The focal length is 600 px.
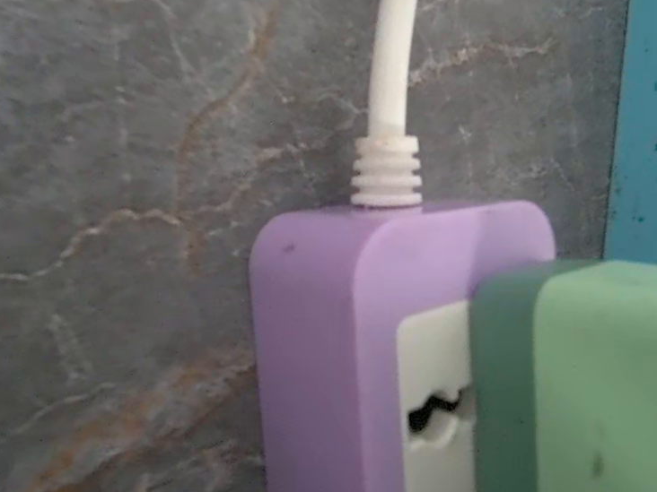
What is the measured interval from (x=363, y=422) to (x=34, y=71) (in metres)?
0.068

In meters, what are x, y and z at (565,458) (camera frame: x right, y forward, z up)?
(0.034, 0.086, -0.028)

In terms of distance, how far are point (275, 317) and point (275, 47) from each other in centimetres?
4.6

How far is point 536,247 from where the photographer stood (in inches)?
4.25

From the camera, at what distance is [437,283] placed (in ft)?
0.312

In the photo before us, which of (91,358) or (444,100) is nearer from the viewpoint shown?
(91,358)

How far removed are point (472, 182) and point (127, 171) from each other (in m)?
0.082

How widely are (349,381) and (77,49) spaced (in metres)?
0.062

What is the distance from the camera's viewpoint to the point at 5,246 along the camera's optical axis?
8.8 centimetres

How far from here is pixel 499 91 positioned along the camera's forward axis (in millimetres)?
149

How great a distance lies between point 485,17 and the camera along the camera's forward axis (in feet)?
0.475

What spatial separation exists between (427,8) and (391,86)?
1.27 inches

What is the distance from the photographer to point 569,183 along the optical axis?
0.168 metres

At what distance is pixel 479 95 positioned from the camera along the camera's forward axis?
145 mm

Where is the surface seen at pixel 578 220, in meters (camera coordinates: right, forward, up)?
(0.071, 0.171, 0.007)

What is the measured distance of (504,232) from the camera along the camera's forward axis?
10.3cm

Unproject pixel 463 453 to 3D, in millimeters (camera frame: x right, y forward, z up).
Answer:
(23, 99, -32)

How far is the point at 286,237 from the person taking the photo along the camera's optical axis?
103 mm

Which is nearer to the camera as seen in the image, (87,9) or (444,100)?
(87,9)

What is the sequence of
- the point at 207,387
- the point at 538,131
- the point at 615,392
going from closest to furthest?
the point at 615,392 < the point at 207,387 < the point at 538,131

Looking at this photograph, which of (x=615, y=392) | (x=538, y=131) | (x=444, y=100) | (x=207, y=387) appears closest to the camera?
(x=615, y=392)

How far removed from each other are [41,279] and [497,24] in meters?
0.115
